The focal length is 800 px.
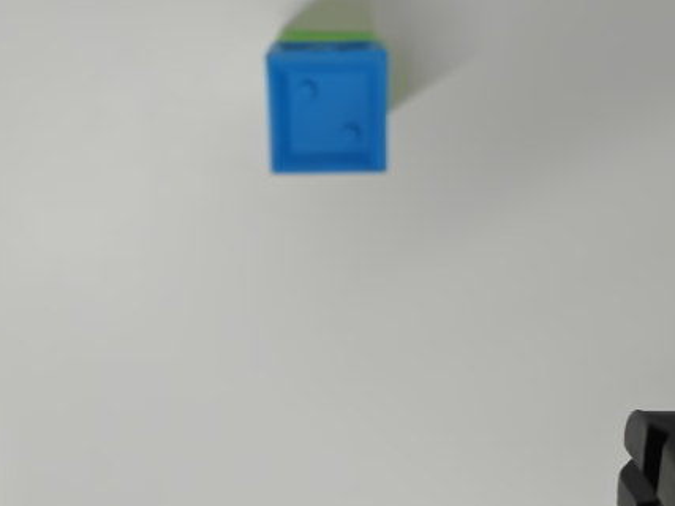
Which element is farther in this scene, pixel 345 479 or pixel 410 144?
pixel 345 479

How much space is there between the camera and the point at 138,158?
468mm

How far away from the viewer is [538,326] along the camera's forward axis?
0.506 metres

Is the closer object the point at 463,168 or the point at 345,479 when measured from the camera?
the point at 463,168

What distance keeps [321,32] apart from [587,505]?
35.6 centimetres

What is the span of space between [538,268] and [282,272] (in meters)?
0.157

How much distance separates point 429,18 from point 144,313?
248 mm

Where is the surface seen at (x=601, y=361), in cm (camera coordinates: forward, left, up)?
(51.4, -16.6, -6.8)

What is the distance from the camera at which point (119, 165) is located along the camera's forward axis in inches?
18.47

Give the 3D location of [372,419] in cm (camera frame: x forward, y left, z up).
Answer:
(52.7, -2.3, -10.8)

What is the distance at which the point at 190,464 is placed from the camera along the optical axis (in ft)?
1.763

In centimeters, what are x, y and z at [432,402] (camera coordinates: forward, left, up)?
(52.3, -6.1, -9.6)

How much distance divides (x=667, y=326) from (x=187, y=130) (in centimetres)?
31.8

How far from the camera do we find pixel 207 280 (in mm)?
494

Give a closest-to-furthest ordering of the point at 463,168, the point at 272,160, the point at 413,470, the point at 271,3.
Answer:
the point at 272,160 < the point at 271,3 < the point at 463,168 < the point at 413,470

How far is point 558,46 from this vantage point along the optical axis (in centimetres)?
44.8

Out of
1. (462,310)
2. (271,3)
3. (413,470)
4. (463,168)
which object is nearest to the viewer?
(271,3)

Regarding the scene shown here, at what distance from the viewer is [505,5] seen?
440 mm

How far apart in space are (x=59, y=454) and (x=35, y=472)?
21 mm

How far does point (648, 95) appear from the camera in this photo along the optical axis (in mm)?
458

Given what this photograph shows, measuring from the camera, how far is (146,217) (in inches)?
18.89

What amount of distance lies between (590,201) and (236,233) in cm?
21.2

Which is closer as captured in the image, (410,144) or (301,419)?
(410,144)
